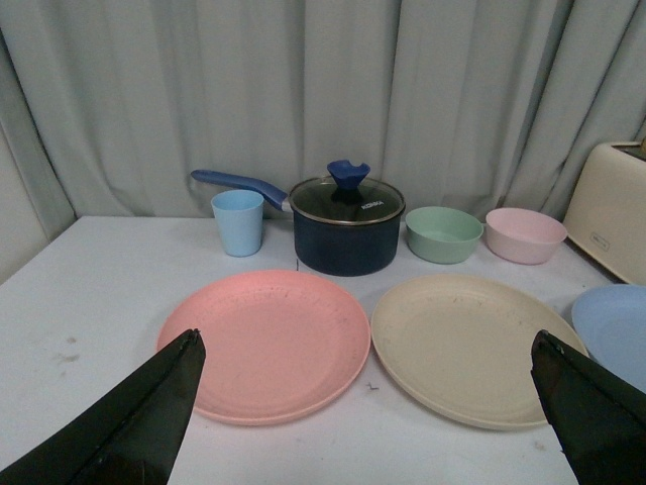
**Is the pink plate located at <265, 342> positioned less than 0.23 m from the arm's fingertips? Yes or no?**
No.

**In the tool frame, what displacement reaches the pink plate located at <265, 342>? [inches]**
2.9 left, 9.8 down and 10.3 forward

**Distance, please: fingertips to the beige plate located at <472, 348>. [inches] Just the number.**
15.4

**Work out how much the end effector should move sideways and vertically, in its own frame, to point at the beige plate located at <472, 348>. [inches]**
6.3 right and 9.9 down

